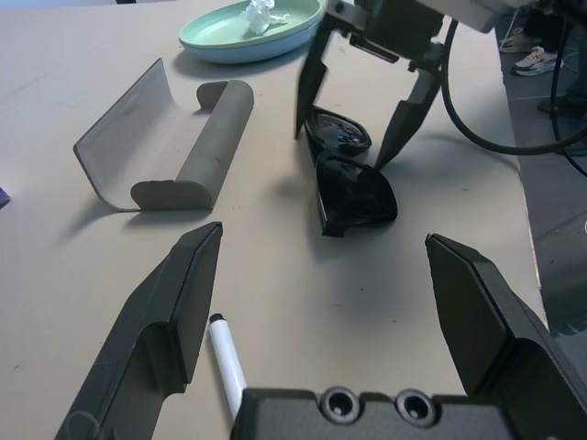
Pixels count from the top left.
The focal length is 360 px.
what is distance of the surface at [359, 209] to the camera
(Unit: m) Roughly is fine. Number only.
0.21
what is distance of the surface at [124, 58] to the camera
(Unit: m) Roughly is fine. Number only.
0.50
what is distance of the surface at [297, 326] to the camera
(Unit: m) Roughly is fine. Number only.
0.18
what is distance of the surface at [227, 375] to the camera
(Unit: m) Roughly is fine. Number only.
0.16
what is distance of the surface at [160, 196] to the camera
(Unit: m) Roughly is fine. Number only.
0.25
what is distance of the surface at [182, 125] to the camera
(Unit: m) Roughly is fine. Number only.
0.34
Guess how far the surface at [54, 213] is from the lens. (Unit: m) Roughly is fine. Number only.
0.27
Using depth, how far is the surface at [124, 58] from the surface at [359, 209]? (Unit: m) Roughly is fine. Number only.
0.45
